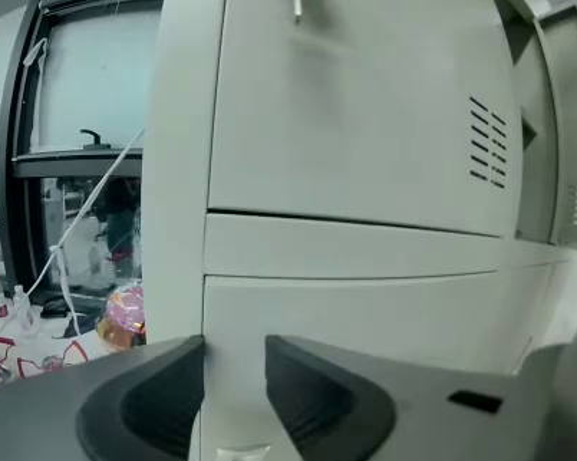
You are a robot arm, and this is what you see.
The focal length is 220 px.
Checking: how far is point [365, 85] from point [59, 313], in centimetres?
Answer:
121.7
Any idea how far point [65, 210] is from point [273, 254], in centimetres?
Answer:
121.0
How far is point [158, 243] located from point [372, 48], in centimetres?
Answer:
15.3
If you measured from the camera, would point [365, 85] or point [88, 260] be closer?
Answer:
point [365, 85]
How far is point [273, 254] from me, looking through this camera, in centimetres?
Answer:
11.3
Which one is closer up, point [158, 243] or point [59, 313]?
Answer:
point [158, 243]
